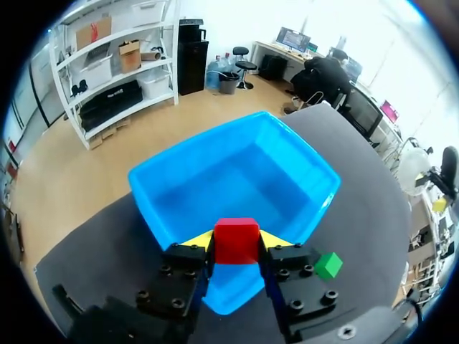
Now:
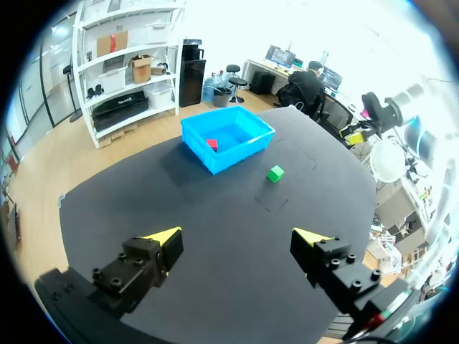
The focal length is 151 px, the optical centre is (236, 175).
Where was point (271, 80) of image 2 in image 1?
[283, 65]
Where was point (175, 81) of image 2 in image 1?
[172, 66]
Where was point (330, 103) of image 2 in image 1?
[352, 95]
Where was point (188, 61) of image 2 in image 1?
[187, 44]
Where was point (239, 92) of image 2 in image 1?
[248, 76]
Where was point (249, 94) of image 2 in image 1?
[259, 79]
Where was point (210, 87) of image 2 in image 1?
[214, 71]
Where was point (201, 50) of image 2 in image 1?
[203, 30]
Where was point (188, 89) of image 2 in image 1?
[188, 75]
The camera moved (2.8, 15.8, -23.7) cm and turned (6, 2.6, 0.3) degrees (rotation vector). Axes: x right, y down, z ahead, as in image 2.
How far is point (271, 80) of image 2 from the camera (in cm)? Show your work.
Same point in image 1: (283, 65)
Lens distortion: too large to triangulate
Depth: about 260.6 cm
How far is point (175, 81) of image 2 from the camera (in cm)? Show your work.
Same point in image 1: (172, 66)
Lens distortion: too large to triangulate
Depth: about 141.6 cm
